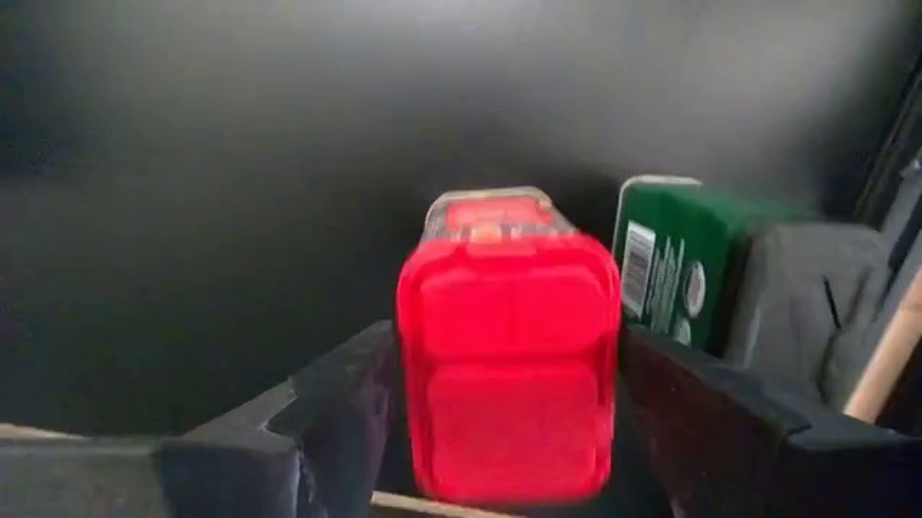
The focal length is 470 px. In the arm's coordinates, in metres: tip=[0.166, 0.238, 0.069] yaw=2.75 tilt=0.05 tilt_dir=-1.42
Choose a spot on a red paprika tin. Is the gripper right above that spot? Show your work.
Red paprika tin: pixel (507, 366)
Where the gripper would land: (513, 341)
Error right in the image ~ -0.002 m
Error up in the image ~ 0.003 m
Image right, in the arm's axes = (cos(yaw), sin(yaw)) = (cos(2.75), sin(2.75)) = (-0.924, 0.382)
Image up, in the arm's axes = (-sin(yaw), cos(yaw)) = (-0.382, -0.924)
Move = error right * image right + error up * image up = -0.002 * (-0.924, 0.382) + 0.003 * (-0.382, -0.924) = (0.001, -0.004) m
Target = tip + move = (0.166, 0.238) + (0.001, -0.004) = (0.167, 0.234) m
Length of the move = sqrt(0.001**2 + (-0.004)**2) = 0.004 m
Lined up (within 0.02 m)? 0.004 < 0.02, so yes
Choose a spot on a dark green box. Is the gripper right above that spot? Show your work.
Dark green box: pixel (677, 274)
Where the gripper would land: (513, 341)
Error right in the image ~ 0.046 m
Error up in the image ~ 0.009 m
Image right, in the arm's axes = (cos(yaw), sin(yaw)) = (cos(2.75), sin(2.75)) = (-0.924, 0.382)
Image up, in the arm's axes = (-sin(yaw), cos(yaw)) = (-0.382, -0.924)
Move = error right * image right + error up * image up = 0.046 * (-0.924, 0.382) + 0.009 * (-0.382, -0.924) = (-0.046, 0.009) m
Target = tip + move = (0.166, 0.238) + (-0.046, 0.009) = (0.120, 0.247) m
Length of the move = sqrt((-0.046)**2 + 0.009**2) = 0.047 m
Lined up (within 0.02 m)? 0.047 >= 0.02, so no
